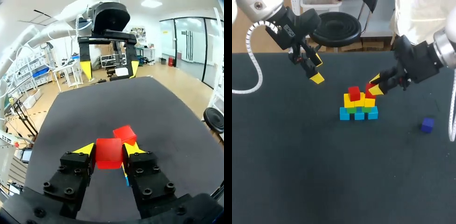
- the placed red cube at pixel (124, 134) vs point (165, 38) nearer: The placed red cube at pixel (124, 134).
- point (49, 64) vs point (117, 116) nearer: Point (117, 116).
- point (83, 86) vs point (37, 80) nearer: Point (83, 86).
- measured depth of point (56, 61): 339 cm.
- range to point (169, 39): 297 cm.
